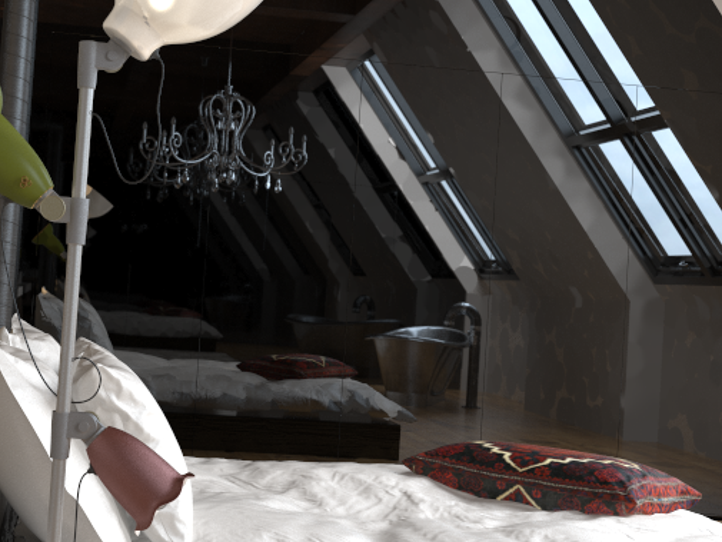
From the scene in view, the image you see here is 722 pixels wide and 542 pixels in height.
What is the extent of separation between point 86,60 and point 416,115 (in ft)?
12.9

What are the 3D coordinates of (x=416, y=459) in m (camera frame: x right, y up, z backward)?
(0.16, -0.56, -3.85)

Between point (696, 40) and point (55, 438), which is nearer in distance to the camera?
point (55, 438)

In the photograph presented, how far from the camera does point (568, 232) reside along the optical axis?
19.8ft

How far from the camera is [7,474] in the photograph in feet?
8.17

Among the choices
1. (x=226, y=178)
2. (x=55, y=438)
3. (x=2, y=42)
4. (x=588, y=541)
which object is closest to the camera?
(x=55, y=438)

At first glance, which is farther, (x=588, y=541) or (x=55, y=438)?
(x=588, y=541)

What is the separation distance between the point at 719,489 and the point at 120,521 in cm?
427

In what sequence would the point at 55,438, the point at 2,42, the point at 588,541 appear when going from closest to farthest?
the point at 55,438, the point at 588,541, the point at 2,42

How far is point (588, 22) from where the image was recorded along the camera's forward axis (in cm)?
604

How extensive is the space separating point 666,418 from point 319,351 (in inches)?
66.3

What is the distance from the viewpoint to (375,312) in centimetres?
581

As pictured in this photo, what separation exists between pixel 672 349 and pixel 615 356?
0.28 m

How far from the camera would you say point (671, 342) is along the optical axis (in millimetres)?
6136

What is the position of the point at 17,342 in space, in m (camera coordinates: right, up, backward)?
(-0.90, -0.19, -3.27)

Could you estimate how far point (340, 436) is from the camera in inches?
227

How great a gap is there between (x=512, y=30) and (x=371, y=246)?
1211 millimetres

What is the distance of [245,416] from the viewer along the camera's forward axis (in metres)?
5.67

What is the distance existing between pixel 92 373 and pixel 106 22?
2.59 ft

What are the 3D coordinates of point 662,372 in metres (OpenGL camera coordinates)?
(1.40, -0.47, -6.13)

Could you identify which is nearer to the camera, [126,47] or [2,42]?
[126,47]

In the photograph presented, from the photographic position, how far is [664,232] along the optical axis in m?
6.13

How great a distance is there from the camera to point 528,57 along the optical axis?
5.97m
